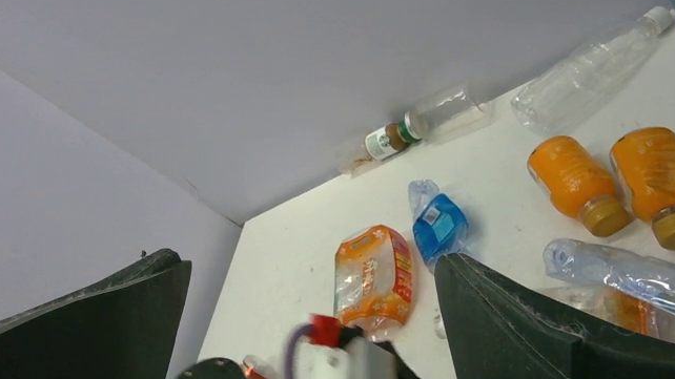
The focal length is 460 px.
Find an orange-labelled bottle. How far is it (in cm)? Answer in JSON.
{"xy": [569, 173], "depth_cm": 48.6}
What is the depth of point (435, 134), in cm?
77.6
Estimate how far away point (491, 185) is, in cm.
63.6
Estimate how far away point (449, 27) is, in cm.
67.8
